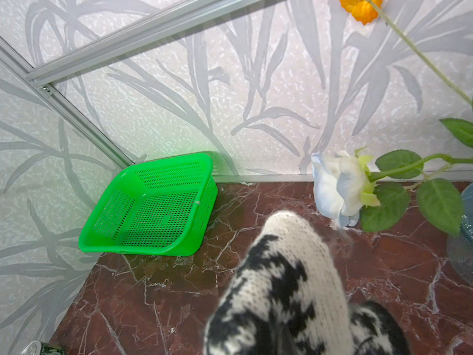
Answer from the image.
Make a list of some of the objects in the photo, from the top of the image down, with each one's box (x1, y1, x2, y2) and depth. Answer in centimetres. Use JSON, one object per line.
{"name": "white artificial flower", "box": [311, 150, 380, 227], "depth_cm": 22.4}
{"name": "green plastic basket", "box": [79, 153, 217, 256], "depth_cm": 76.2}

